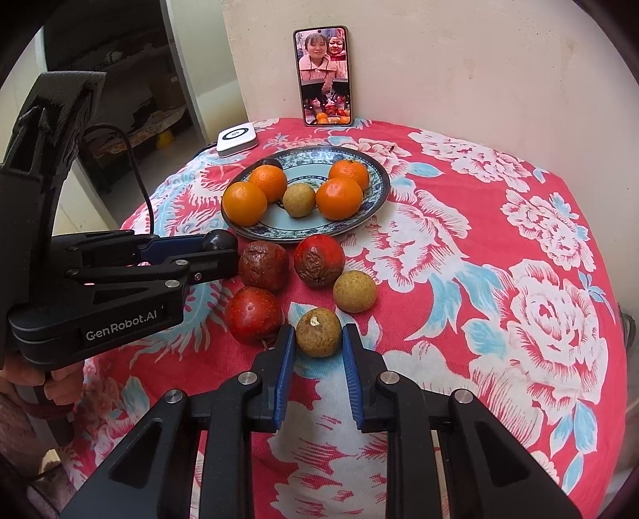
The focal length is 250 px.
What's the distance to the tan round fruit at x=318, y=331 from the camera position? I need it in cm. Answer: The camera is 11.3 centimetres from the tan round fruit at x=318, y=331.
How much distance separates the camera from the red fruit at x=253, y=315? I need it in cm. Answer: The camera is 11.6 centimetres from the red fruit at x=253, y=315.
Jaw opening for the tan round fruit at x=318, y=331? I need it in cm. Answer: About 2.2 centimetres.
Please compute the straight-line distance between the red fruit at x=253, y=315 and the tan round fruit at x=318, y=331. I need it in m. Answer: The distance is about 0.033 metres.
